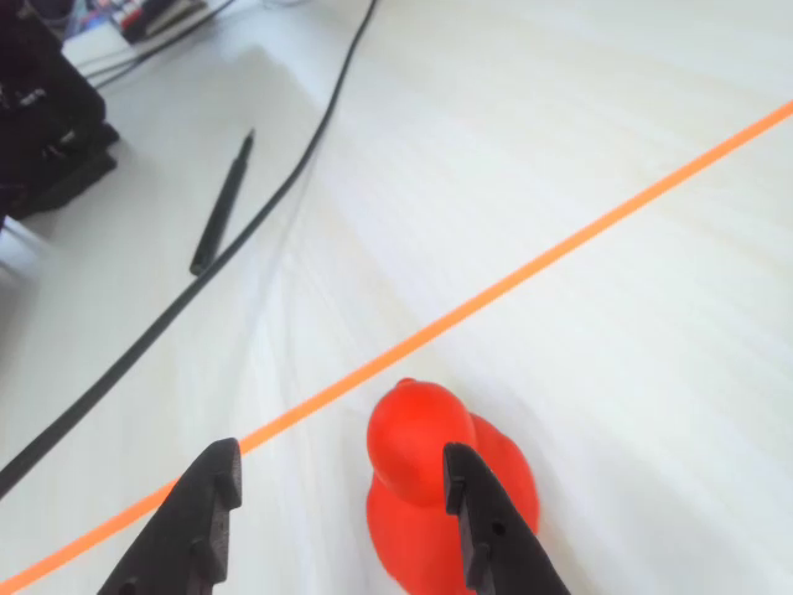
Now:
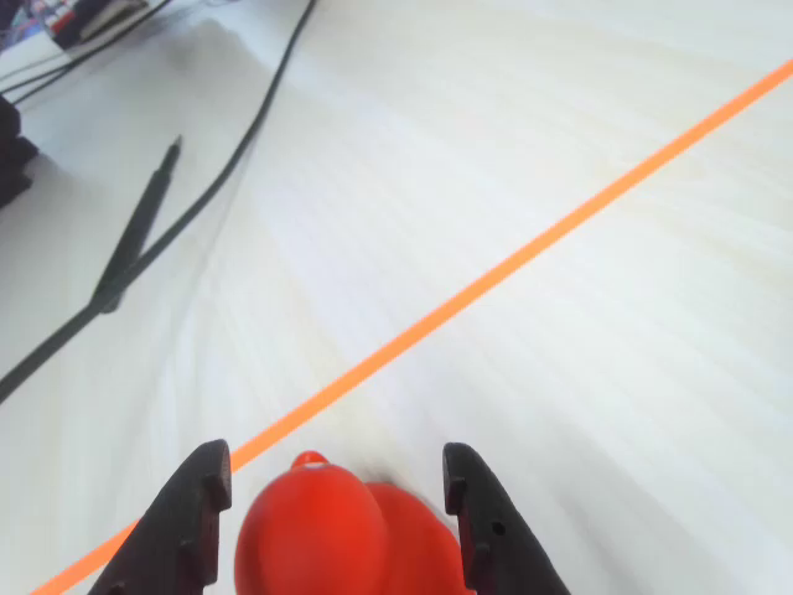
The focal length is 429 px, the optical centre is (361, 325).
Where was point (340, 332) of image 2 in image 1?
[412, 298]
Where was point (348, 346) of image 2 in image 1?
[420, 308]
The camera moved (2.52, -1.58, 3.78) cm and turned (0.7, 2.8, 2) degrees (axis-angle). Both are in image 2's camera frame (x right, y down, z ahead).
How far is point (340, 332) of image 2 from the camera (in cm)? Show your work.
In image 1: (412, 298)
Lens distortion: small
Without the rotation = (412, 298) rotated by (-0.7, -2.8, -2) degrees = (390, 302)
Parallax in x = 390 - 340 = 50 px
Pixels from centre = 390 - 361 = 29 px
Depth = (focal length * move right - pixels from centre * move ahead) / parallax = (429 * 2.52 - 29 * 3.78) / 50 = (1081.08 - 109.62) / 50 = 971.46 / 50 = 19.4 cm
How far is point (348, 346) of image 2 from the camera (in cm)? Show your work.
In image 1: (420, 308)
Lens distortion: small
Without the rotation = (420, 308) rotated by (-0.7, -2.8, -2) degrees = (398, 312)
Parallax in x = 398 - 348 = 50 px
Pixels from centre = 398 - 361 = 37 px
Depth = (focal length * move right - pixels from centre * move ahead) / parallax = (429 * 2.52 - 37 * 3.78) / 50 = (1081.08 - 139.86) / 50 = 941.22 / 50 = 18.8 cm
